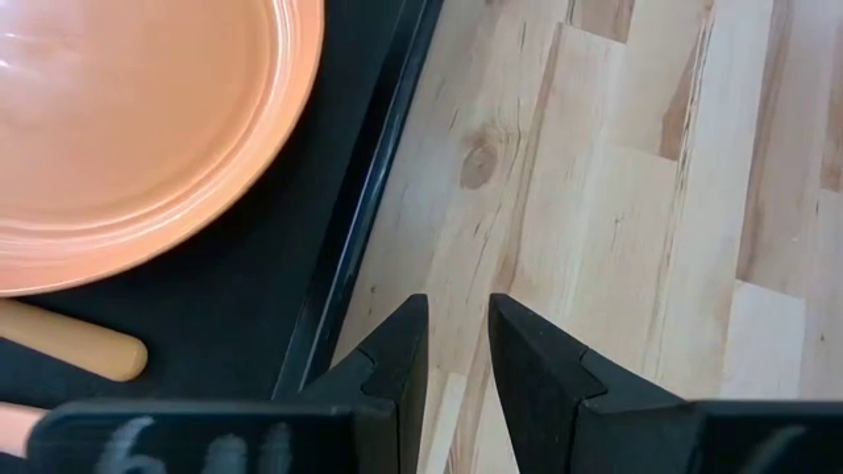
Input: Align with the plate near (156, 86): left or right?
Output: left
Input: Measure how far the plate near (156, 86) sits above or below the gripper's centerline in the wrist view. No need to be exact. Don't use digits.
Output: up by six centimetres
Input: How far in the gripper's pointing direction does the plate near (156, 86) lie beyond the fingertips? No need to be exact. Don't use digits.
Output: thirteen centimetres
